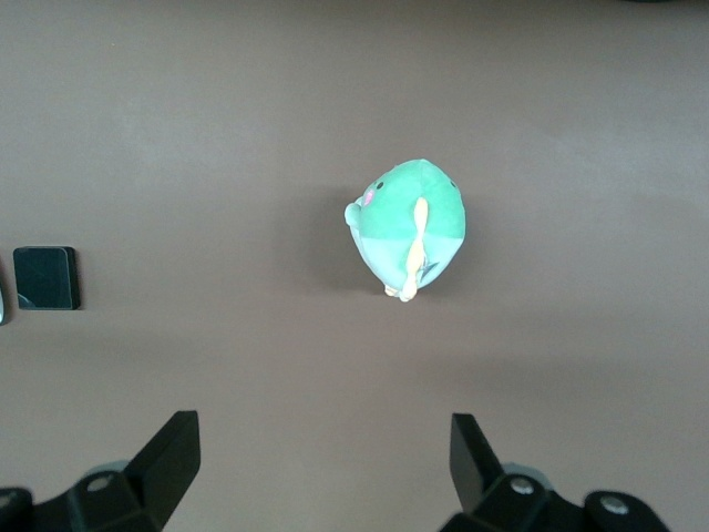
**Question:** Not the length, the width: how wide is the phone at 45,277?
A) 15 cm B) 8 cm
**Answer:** B)

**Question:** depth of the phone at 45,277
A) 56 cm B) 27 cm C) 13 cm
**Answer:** A)

